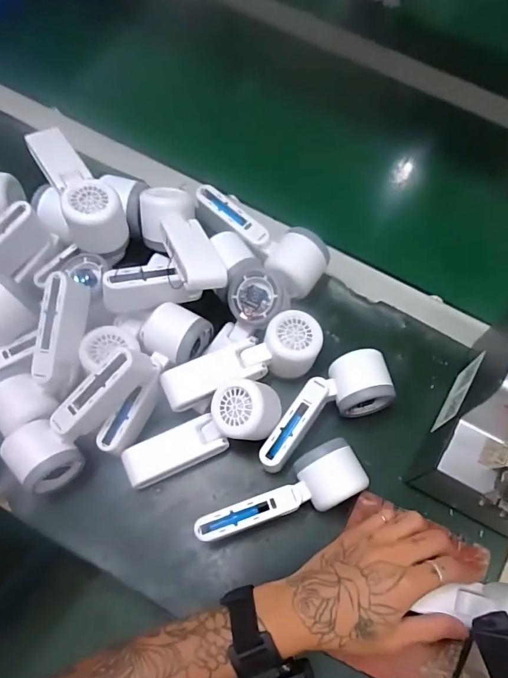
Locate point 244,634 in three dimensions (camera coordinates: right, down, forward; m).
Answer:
(-0.007, 0.222, 0.284)

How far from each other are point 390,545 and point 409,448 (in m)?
0.149

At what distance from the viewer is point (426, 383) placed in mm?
474

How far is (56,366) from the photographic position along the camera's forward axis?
1.351 feet

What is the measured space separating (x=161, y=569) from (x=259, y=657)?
0.148 m

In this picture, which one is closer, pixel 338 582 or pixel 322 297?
pixel 338 582

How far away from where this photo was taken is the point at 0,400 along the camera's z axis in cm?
40.0

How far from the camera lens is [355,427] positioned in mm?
454

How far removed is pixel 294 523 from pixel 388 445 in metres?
0.131

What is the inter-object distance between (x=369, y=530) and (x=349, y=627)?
79 millimetres

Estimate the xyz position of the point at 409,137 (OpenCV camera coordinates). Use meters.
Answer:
(0.236, -0.281, 0.735)

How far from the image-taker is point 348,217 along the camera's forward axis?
793mm

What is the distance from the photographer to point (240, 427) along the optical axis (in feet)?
1.308

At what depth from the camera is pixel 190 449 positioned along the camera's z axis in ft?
1.376

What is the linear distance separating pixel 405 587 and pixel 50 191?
1.681ft

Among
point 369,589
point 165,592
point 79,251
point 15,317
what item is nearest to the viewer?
point 369,589

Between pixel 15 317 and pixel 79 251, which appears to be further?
pixel 79 251

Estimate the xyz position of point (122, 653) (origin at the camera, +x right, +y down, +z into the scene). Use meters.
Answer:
(-0.102, 0.243, 0.292)

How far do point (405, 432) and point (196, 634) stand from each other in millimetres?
285

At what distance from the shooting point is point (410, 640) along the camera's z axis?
28.6cm

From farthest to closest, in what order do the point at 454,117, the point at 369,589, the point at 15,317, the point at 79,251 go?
the point at 454,117 → the point at 79,251 → the point at 15,317 → the point at 369,589

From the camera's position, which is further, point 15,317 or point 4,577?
point 4,577

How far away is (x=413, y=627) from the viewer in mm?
292
